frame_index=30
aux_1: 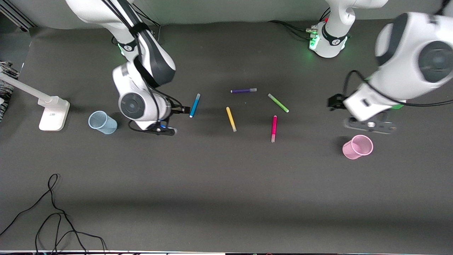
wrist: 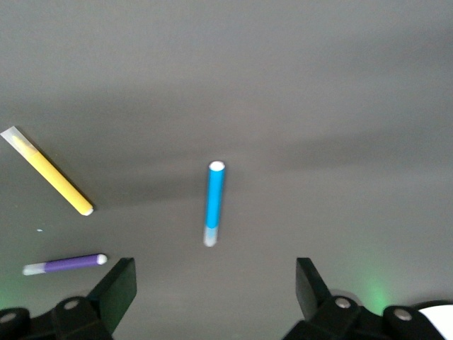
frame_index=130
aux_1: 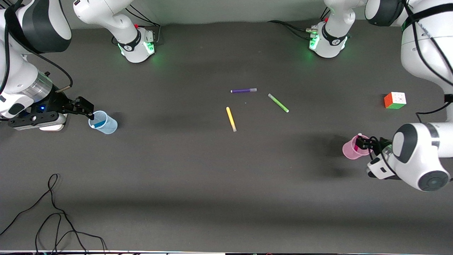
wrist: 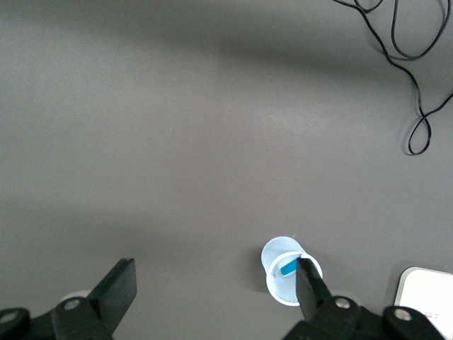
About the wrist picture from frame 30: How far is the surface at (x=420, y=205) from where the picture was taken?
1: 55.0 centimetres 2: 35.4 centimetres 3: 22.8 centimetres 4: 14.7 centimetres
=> 2
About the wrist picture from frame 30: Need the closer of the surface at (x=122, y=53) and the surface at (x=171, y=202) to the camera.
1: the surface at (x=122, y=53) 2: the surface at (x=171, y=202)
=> 1
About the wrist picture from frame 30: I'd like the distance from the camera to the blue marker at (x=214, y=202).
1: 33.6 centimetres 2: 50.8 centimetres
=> 1
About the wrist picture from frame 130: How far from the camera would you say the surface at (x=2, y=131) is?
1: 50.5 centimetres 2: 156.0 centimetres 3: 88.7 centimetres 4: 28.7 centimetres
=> 1
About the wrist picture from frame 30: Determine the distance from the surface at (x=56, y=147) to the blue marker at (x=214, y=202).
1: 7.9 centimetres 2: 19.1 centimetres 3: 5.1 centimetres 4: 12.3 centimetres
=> 2
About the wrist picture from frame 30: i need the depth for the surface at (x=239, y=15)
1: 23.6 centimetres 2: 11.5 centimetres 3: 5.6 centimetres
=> 1
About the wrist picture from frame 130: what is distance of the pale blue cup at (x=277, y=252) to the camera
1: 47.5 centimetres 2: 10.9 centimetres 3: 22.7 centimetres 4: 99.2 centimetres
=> 1
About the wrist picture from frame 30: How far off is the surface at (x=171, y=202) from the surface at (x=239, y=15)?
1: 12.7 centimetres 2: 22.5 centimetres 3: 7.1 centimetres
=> 2
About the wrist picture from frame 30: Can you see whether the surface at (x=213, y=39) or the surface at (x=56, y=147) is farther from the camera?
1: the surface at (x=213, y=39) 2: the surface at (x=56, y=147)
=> 2
